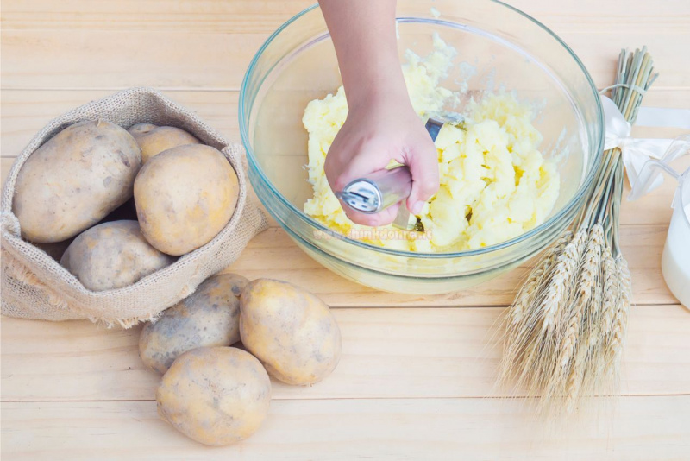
[request] How far is the spot at pixel (272, 104) from where the picture was taken (centimetres)? Format: JSON
[reply] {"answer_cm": 76.4}
[request] Distance of the potato with dirt at (74, 180) from the lens (centimetres)? Format: JSON
[reply] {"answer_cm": 64.2}
[request] Could you estimate how far the bundle of wheat is from the camera (centimetres)? Format: JSON
[reply] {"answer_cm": 68.9}
[request] Of the spot at pixel (300, 102) and the pile of potatoes at (122, 199), which one is farther from the camera? Format: JSON
[reply] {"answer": "spot at pixel (300, 102)"}
[request] Please verify whether the lens is less than 41 cm from the spot at pixel (552, 312). Format: JSON
[reply] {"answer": false}
[request] Q: distance between the potato with dirt at (74, 180) and the bundle of wheat at (579, 286) (centimetres)? Format: JSON
[reply] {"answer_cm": 36.8}
[request] Guess how far the yellow mashed potato at (467, 167) is from the lens. I need it in centimetres. Format: JSON
[reply] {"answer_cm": 72.1}
[request] Work out how far the spot at pixel (272, 104) is from the yellow mashed potato at (467, 167). I need it in centimetres. Format: JSON
[reply] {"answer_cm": 16.8}
